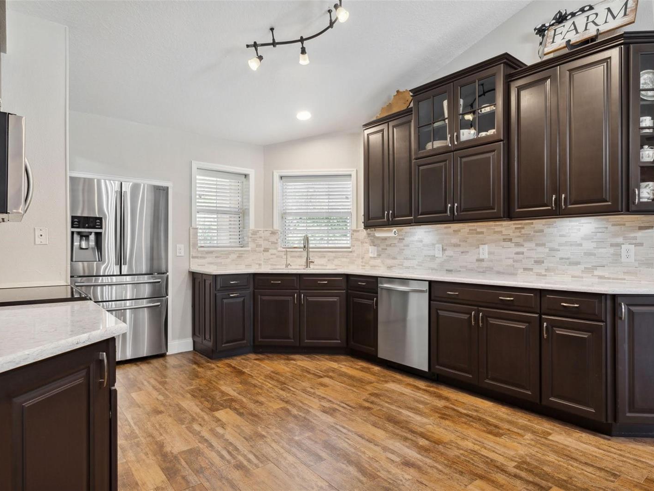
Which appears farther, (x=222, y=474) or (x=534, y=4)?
(x=534, y=4)

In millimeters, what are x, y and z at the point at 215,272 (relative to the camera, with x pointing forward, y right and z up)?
(4198, -1128, -278)

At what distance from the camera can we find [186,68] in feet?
11.1

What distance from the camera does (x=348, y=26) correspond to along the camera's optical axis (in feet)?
10.2

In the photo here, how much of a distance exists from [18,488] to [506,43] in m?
4.09

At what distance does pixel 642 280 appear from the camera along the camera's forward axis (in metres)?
2.70

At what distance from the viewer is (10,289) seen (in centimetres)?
232

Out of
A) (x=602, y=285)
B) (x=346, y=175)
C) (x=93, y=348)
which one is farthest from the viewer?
(x=346, y=175)

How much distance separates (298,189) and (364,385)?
265 centimetres

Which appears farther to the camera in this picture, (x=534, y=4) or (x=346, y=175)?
(x=346, y=175)

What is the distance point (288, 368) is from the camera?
3.89 meters

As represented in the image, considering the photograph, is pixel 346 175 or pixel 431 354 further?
pixel 346 175

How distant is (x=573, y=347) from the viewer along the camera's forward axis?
100 inches

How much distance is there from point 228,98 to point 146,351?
2.64 meters

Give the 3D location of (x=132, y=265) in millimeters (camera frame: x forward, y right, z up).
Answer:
(4176, -1941, -200)

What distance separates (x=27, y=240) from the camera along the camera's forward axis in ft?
8.31

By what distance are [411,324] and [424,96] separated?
2045 millimetres

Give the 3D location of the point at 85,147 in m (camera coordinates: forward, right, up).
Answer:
(4.03, -2.31, 0.94)

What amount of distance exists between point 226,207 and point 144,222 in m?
1.04

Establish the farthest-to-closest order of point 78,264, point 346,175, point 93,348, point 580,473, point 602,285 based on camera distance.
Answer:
1. point 346,175
2. point 78,264
3. point 602,285
4. point 580,473
5. point 93,348

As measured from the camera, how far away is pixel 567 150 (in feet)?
9.13

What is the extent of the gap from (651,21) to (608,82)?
0.61 metres

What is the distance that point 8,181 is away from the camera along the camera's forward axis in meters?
1.57
